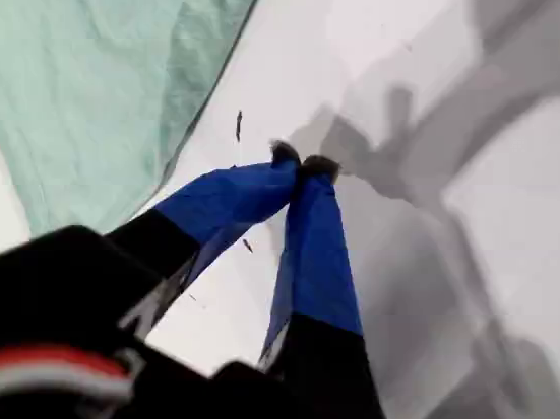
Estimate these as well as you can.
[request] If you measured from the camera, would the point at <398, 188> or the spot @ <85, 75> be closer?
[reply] the point at <398, 188>
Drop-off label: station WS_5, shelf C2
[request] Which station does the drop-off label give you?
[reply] The label gives station WS_5.
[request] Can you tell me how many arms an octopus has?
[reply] An octopus has eight arms.
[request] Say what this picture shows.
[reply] It shows a gripper with blue-covered fingers over a white surface, with a pale green cloth beside it.
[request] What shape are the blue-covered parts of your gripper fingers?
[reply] They are long and narrow, tapering toward the tips.
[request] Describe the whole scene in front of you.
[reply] My two gripper fingers, black with blue coverings and dark tips, reach over a white surface. A pale green cloth lies at the upper left, and a few small dark marks or bits are scattered near the fingers. Grey shadows fall across the right side.
